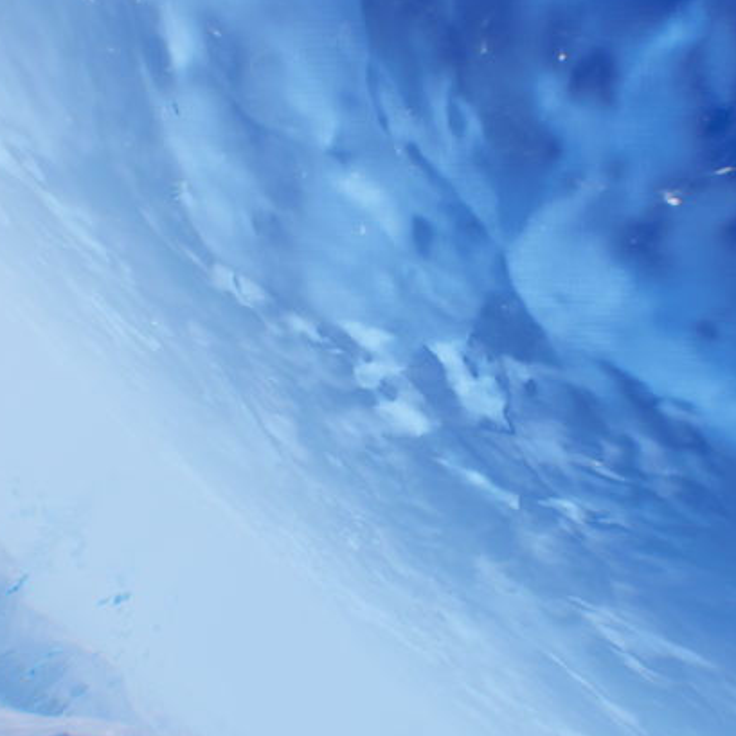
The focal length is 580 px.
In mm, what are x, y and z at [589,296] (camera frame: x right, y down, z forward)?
(3491, -1140, 8758)

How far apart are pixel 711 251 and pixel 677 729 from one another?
1862cm

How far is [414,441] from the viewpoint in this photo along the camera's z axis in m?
17.0

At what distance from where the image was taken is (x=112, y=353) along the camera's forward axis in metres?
40.7

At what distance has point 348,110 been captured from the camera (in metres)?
9.61

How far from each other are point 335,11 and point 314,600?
200 ft

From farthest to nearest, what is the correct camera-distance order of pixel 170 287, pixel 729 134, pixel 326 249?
pixel 170 287 > pixel 326 249 > pixel 729 134

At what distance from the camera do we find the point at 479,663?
3090 centimetres

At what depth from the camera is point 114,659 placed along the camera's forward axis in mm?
22653

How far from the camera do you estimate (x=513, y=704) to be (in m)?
32.2

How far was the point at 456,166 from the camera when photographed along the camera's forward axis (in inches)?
347

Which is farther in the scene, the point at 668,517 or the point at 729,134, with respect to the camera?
the point at 668,517

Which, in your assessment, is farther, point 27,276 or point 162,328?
point 27,276

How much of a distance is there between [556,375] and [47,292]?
4016 cm

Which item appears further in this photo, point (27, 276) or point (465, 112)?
point (27, 276)

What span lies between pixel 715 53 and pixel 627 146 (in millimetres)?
1393

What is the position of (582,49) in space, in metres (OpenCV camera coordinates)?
(2.49, -3.69, 6.37)

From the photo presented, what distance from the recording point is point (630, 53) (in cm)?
604

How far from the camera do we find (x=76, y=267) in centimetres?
3044

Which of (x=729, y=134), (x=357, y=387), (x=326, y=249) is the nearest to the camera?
(x=729, y=134)

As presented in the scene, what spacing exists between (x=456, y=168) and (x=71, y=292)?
108ft

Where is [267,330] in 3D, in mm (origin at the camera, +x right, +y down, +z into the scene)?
(-3169, -1255, 18802)

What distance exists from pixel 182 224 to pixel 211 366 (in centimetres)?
971
